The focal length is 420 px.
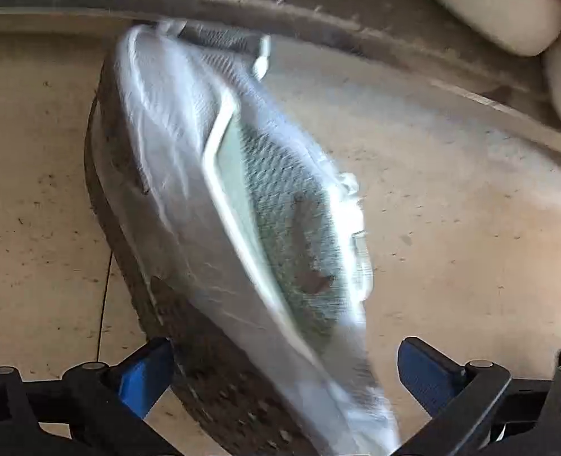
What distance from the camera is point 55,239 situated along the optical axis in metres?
0.197

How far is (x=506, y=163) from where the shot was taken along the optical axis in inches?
10.83

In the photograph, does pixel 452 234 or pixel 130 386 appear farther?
pixel 452 234

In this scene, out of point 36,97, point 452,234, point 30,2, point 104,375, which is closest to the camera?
point 104,375

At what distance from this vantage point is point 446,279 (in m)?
0.240

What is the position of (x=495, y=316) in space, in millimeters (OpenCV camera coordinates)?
(141, 58, 243)

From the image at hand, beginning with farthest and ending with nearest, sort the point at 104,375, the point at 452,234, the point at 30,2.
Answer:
the point at 452,234 > the point at 30,2 > the point at 104,375

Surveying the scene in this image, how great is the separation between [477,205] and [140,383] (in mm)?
241

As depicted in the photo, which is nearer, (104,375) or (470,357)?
(104,375)

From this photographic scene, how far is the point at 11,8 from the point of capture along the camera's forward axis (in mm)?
168

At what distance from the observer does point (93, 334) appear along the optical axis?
7.49 inches

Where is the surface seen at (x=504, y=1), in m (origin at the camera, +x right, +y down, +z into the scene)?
(0.113, -0.117, 0.166)

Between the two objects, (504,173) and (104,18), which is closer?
(104,18)

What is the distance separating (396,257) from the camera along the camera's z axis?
235 mm

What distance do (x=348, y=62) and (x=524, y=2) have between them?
0.337 feet

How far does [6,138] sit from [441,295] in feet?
0.906

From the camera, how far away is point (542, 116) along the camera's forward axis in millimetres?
206

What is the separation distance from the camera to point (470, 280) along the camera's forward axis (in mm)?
244

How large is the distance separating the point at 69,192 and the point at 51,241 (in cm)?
2.8

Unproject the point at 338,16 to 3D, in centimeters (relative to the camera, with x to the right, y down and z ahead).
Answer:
(2.9, -10.8, 19.0)

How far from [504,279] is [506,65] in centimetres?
14.1

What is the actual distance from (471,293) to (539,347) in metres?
0.078

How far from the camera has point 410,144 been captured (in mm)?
256
